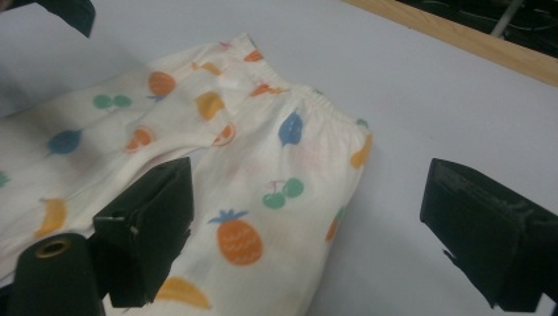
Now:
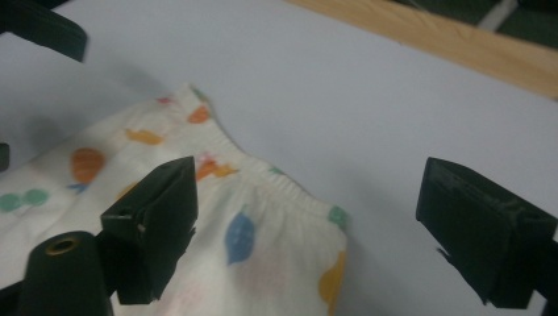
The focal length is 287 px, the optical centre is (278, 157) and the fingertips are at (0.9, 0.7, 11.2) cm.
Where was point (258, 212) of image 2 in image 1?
[305, 114]
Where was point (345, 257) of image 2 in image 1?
[369, 147]
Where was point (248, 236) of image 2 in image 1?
[297, 129]
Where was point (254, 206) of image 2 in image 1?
[303, 110]
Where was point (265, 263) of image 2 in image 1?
[308, 151]
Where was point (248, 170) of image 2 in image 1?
[296, 89]
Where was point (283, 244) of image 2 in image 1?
[322, 139]
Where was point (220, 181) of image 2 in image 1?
[274, 95]
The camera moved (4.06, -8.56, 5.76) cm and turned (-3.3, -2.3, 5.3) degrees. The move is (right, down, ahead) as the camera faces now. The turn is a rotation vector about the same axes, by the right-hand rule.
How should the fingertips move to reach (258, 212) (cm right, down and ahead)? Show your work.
Same point in image 1: (305, 114)
Lens distortion: small
Corrected for the turn = (305, 114) rotated by (3.3, 2.3, -5.3) degrees = (312, 94)
Parallax in y = 94 - 212 = -118 px
Pixels from centre = 94 - 157 = -63 px
Depth = (focal length * move down - pixels from centre * move ahead) / parallax = (287 * (-8.56) - (-63) * 5.76) / (-118) = (-2456.72 - (-362.88)) / (-118) = -2093.84 / (-118) = 17.7 cm
Right of the camera = (x - centre x) * depth / focal length = (258 - 278) * 17.7 / 287 = -1.2 cm
Down from the camera = (y - centre y) * depth / focal length = (212 - 157) * 17.7 / 287 = 3.4 cm
Offset = (right, down, depth) - fingertips = (-1.2, 3.4, 17.7) - (0.9, 0.7, 11.2) = (-2.1, 2.7, 6.5) cm
Would the fingertips close on that exact spot? no
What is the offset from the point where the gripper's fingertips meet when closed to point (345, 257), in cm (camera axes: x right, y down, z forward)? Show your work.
Same point in image 1: (369, 147)
Lens distortion: small
Corrected for the turn = (369, 147) rotated by (3.3, 2.3, -5.3) degrees = (380, 121)
Parallax in y = 121 - 257 = -136 px
Pixels from centre = 121 - 157 = -36 px
Depth = (focal length * move down - pixels from centre * move ahead) / parallax = (287 * (-8.56) - (-36) * 5.76) / (-136) = (-2456.72 - (-207.36)) / (-136) = -2249.36 / (-136) = 16.5 cm
Right of the camera = (x - centre x) * depth / focal length = (345 - 278) * 16.5 / 287 = 3.9 cm
Down from the camera = (y - centre y) * depth / focal length = (257 - 157) * 16.5 / 287 = 5.7 cm
Offset = (right, down, depth) - fingertips = (3.9, 5.7, 16.5) - (0.9, 0.7, 11.2) = (3.0, 5.0, 5.3) cm
Would the fingertips close on that exact spot? no
